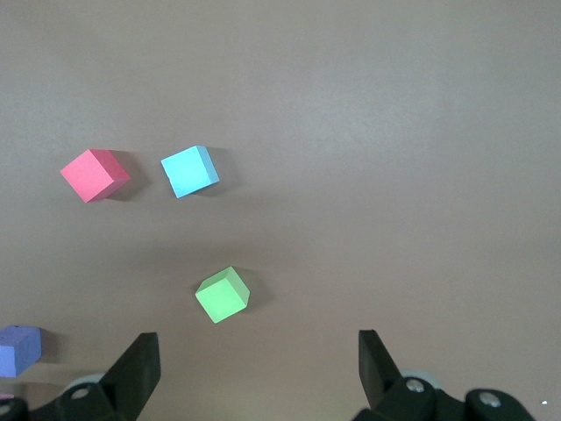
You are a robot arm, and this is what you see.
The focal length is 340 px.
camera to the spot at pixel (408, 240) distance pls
~57.4 cm
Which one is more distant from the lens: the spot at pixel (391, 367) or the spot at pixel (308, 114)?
the spot at pixel (308, 114)
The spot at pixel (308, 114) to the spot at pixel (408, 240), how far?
~26.8 cm
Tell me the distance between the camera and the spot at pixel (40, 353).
~62.1 cm
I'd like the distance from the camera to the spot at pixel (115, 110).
~54.7 cm
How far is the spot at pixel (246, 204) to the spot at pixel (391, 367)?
~46.8 cm
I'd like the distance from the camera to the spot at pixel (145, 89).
~54.1 cm
